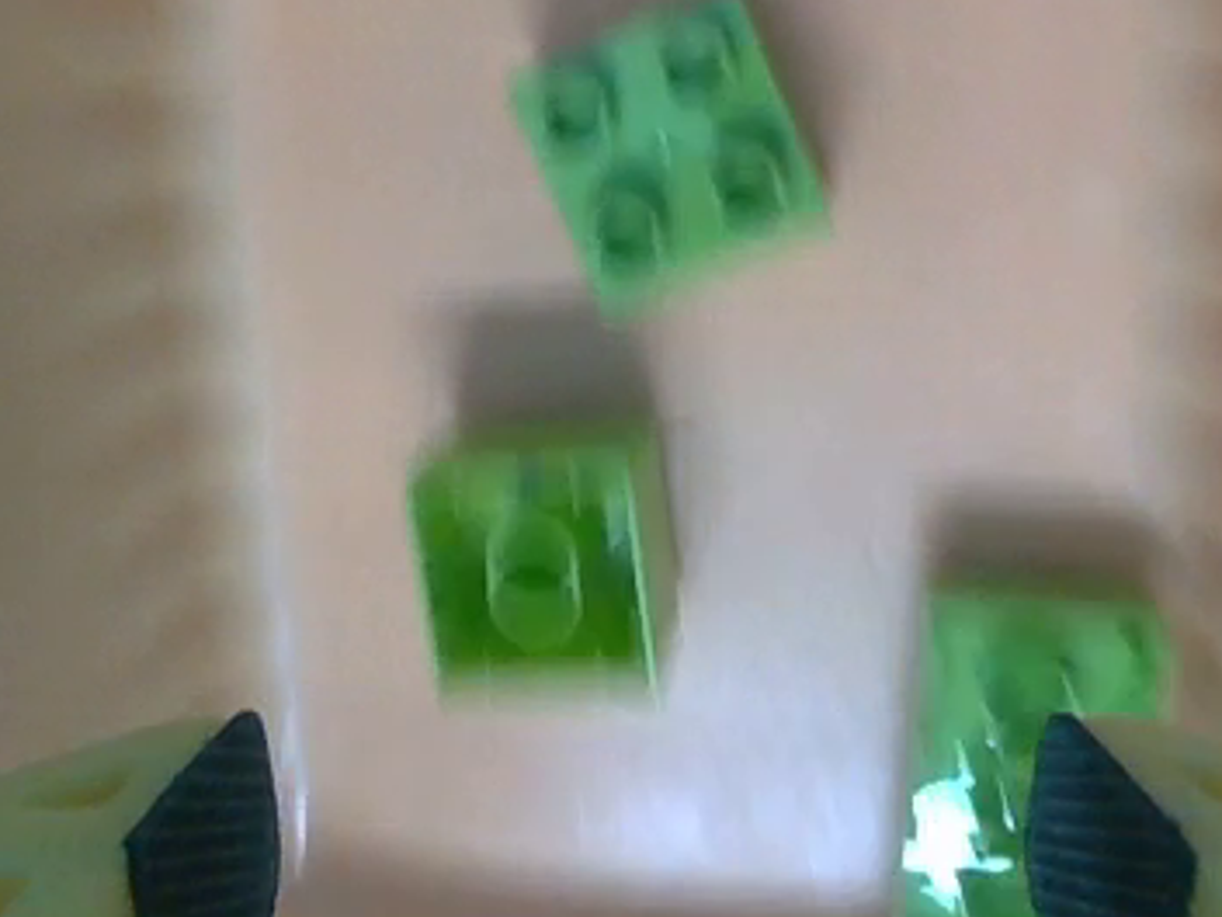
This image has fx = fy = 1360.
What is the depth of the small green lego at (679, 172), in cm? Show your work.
True size ≈ 3.2 cm
Edge pixels: (619, 30), (718, 264)
Size in pixels = sqrt((718 - 619)^2 + (264 - 30)^2) = 254 px
Depth = focal length * true size / size in pixels = 1360 * 3.2 / 254 = 17.1 cm
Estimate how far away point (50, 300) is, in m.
0.173
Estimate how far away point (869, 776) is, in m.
0.205
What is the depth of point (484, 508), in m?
0.183
